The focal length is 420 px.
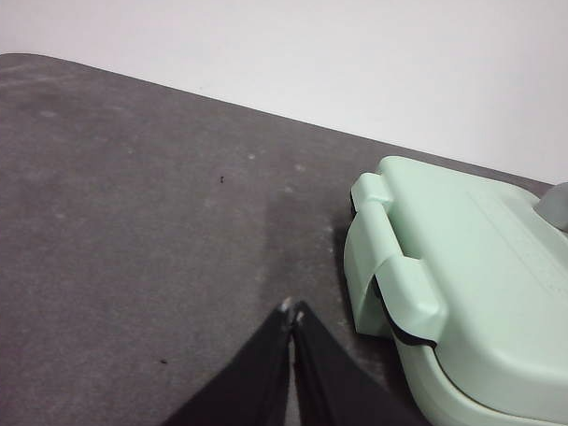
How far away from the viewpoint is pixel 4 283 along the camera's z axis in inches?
10.60

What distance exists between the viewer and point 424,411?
0.233 metres

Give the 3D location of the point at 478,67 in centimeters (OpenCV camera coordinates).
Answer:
(31.1, -23.3, 67.7)

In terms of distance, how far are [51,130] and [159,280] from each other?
25.5cm

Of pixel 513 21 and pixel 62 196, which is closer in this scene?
pixel 62 196

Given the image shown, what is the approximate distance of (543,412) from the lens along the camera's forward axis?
204 millimetres

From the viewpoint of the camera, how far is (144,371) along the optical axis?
24.2cm

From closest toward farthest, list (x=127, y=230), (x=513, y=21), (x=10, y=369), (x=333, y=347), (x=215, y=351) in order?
(x=333, y=347), (x=10, y=369), (x=215, y=351), (x=127, y=230), (x=513, y=21)

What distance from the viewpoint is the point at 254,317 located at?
0.978 ft

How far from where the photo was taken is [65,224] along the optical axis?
0.332 meters

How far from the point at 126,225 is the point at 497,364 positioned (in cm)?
28.1

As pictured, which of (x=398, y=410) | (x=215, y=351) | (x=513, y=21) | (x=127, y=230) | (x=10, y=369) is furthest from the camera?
(x=513, y=21)

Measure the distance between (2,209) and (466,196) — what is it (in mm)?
369

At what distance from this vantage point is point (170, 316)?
28.0 cm

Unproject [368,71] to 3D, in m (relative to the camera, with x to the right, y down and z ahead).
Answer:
(0.135, -0.227, 0.679)

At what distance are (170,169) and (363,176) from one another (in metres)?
0.207

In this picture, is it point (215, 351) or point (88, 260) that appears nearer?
point (215, 351)

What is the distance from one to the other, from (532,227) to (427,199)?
3.50 inches

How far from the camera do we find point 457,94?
700mm

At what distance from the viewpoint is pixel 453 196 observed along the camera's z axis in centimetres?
35.0

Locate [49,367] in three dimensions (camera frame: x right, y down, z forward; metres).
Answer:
(-0.125, 0.083, 0.230)

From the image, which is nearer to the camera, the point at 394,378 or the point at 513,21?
the point at 394,378

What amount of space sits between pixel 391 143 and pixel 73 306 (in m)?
0.600
